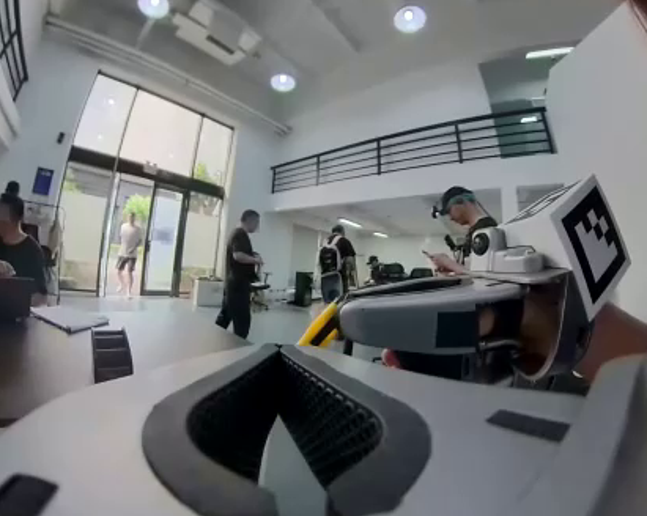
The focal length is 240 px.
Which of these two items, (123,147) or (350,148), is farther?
(350,148)

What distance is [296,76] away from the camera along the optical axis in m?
4.919

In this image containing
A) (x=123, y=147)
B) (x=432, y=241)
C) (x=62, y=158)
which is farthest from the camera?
(x=432, y=241)

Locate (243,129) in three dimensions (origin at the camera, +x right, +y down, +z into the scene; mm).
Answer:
(-1894, -3160, 5070)

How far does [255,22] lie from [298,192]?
3.846 meters

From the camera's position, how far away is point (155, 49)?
9.126ft

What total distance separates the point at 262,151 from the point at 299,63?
2.402 m

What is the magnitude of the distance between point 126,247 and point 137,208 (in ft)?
2.634

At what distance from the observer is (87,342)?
0.548 metres

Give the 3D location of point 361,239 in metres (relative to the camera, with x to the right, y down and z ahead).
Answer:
(1.166, -0.545, 7.359)

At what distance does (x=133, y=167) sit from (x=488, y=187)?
20.177ft

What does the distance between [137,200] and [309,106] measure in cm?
462.3

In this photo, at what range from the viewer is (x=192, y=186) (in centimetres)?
439.0

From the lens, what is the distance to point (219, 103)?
4.419m

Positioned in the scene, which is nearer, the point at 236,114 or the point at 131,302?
the point at 131,302

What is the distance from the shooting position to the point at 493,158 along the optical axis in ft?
10.661

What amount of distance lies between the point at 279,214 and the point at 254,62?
3.912 metres

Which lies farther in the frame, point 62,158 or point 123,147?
point 123,147

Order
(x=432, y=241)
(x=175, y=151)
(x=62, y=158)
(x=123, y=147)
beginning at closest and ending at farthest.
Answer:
(x=62, y=158)
(x=123, y=147)
(x=175, y=151)
(x=432, y=241)

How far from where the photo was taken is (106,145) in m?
2.853

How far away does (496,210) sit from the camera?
159.64 inches

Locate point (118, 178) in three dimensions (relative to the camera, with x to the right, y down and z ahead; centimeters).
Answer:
(-372.7, -141.4, 320.6)

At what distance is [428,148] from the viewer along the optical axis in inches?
150.96
